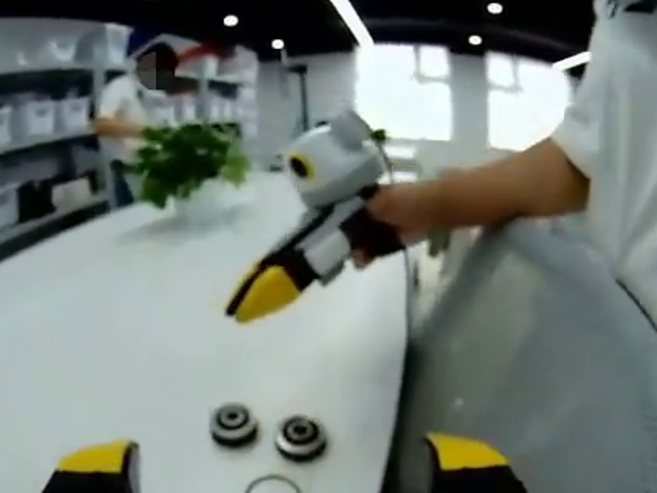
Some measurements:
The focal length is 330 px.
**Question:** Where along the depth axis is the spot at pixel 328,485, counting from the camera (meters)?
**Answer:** 0.21

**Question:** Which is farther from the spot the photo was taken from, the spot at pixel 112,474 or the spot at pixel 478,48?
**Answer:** spot at pixel 478,48

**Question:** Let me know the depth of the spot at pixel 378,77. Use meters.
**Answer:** 4.69

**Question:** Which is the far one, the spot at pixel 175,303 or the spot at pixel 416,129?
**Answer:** spot at pixel 416,129

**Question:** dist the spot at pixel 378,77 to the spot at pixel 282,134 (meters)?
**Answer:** 1.77

